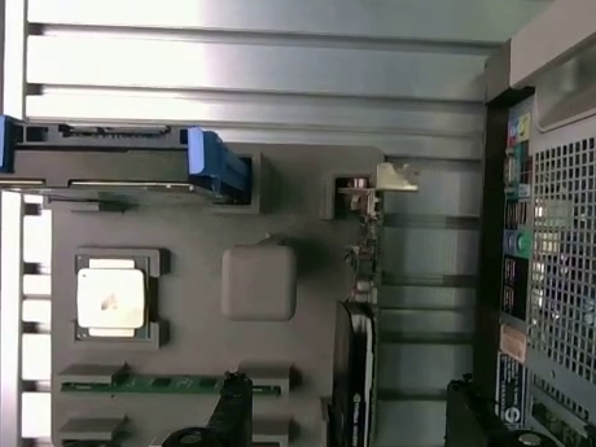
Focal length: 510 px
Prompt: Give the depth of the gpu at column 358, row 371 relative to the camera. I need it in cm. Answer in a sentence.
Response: The camera is 26.5 cm from the gpu at column 358, row 371.

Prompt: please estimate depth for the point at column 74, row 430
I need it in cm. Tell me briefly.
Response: 32.4 cm.

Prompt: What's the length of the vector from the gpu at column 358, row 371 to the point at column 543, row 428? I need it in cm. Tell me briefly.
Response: 13.2 cm

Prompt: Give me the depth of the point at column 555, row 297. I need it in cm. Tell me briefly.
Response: Around 25.9 cm.

